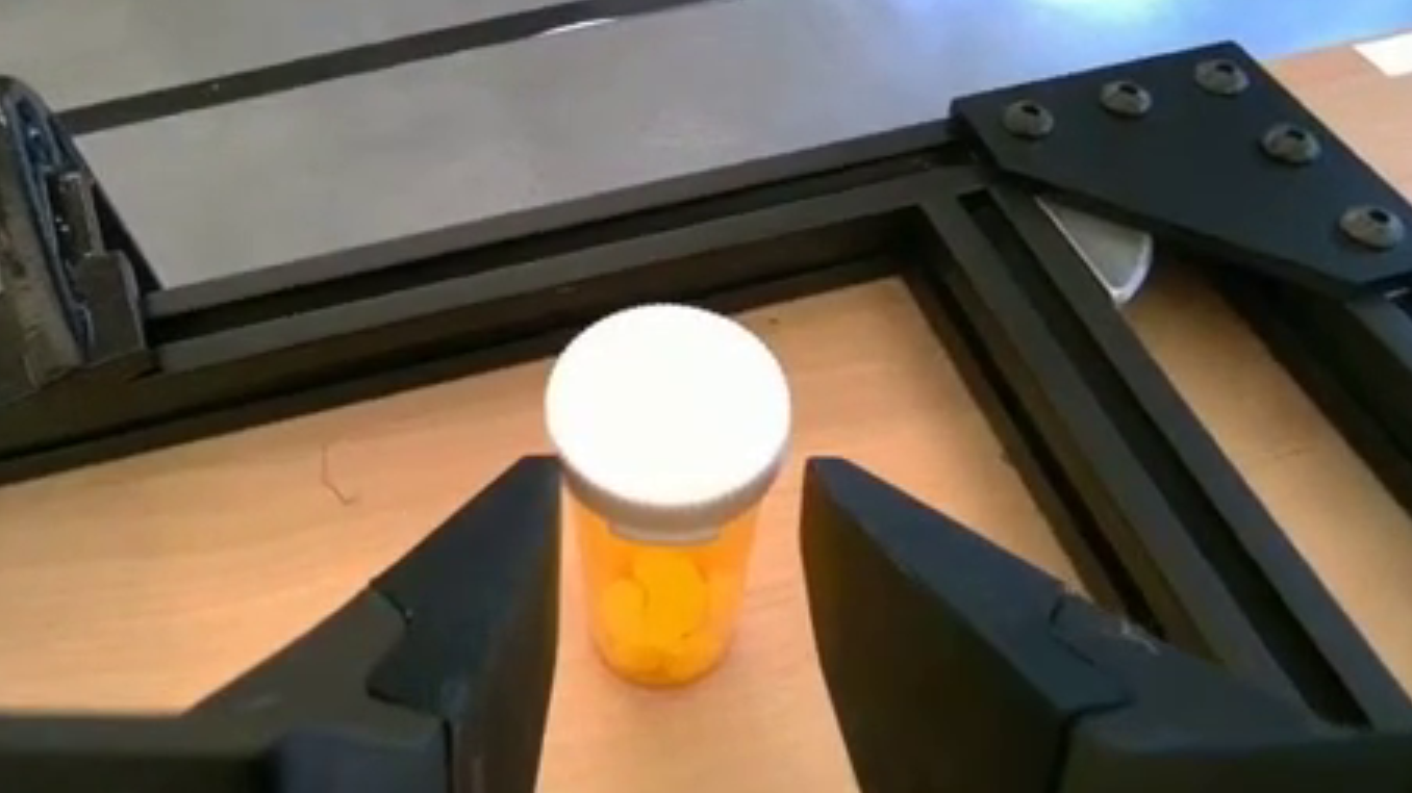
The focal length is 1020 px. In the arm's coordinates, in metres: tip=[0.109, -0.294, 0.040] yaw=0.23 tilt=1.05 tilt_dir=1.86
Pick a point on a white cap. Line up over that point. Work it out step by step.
White cap: at (666, 494)
Going straight down, the gripper lands at: (687, 489)
Gap right in the image ≈ -0.003 m
Gap up in the image ≈ -0.007 m
Image right, in the arm's axes = (cos(yaw), sin(yaw)) = (cos(0.23), sin(0.23)) = (0.974, 0.228)
Image up, in the arm's axes = (-sin(yaw), cos(yaw)) = (-0.228, 0.974)
Move = gap right × image right + gap up × image up = -0.003 × (0.974, 0.228) + (-0.007) × (-0.228, 0.974) = (-0.001, -0.008) m
Goal = tip + move = (0.109, -0.294) + (-0.001, -0.008) = (0.108, -0.302) m
Length of the move = √((-0.001)² + (-0.008)²) = 0.008 m
Lined up already (within 0.02 m)? 0.008 < 0.02, so yes
